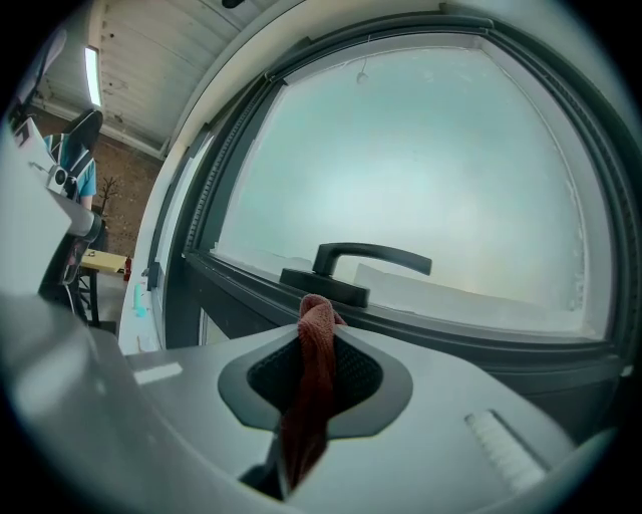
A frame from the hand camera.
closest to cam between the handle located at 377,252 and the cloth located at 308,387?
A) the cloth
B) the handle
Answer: A
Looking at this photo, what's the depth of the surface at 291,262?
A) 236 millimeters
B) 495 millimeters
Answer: A
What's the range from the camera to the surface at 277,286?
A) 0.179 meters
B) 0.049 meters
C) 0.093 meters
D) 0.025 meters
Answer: A
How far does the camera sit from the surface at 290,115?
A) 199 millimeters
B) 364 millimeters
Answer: B
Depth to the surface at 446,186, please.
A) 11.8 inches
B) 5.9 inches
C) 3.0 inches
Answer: B
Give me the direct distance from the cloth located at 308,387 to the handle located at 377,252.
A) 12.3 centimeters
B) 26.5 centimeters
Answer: A
